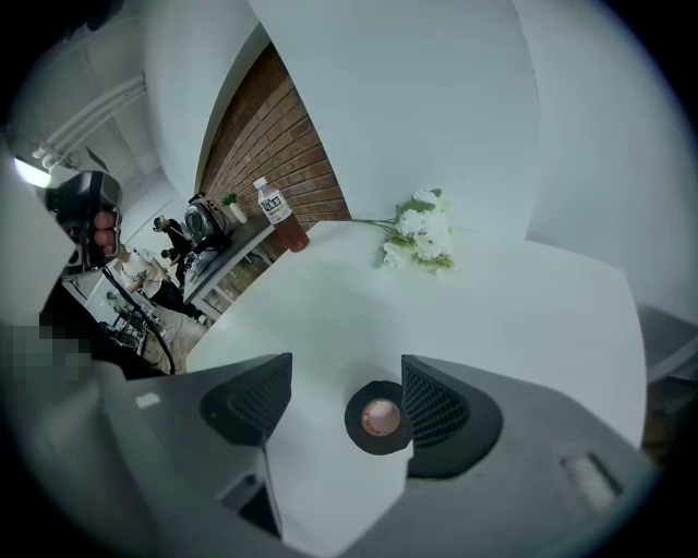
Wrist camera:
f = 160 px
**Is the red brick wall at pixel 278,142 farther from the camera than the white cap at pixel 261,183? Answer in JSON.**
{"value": true}

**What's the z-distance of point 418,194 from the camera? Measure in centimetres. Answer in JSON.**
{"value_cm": 26.1}

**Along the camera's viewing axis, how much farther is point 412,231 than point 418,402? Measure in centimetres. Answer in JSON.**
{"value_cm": 16.8}

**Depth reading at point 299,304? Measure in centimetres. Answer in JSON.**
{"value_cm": 30.5}

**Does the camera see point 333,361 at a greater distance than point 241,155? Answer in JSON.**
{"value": false}

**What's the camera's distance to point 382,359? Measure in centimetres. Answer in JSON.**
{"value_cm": 18.9}

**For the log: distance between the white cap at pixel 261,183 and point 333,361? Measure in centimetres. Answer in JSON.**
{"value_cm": 39.2}

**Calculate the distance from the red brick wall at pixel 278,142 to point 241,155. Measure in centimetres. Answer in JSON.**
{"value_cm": 38.1}

